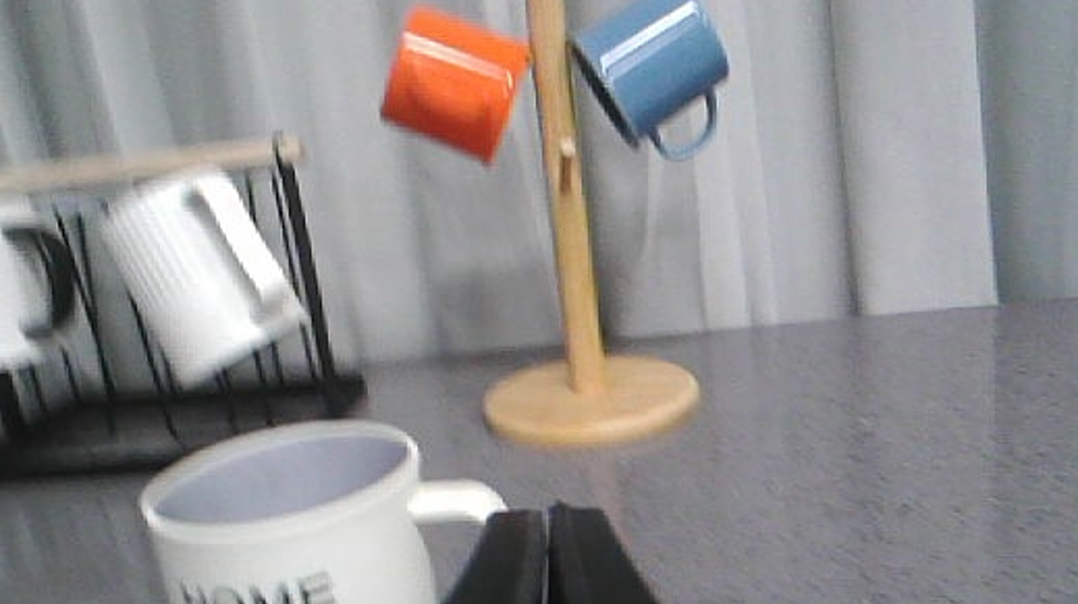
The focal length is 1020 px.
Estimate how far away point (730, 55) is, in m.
0.718
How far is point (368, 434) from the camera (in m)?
0.345
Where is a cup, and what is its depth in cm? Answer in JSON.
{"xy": [657, 59], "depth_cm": 56.2}
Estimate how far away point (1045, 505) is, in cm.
44.4
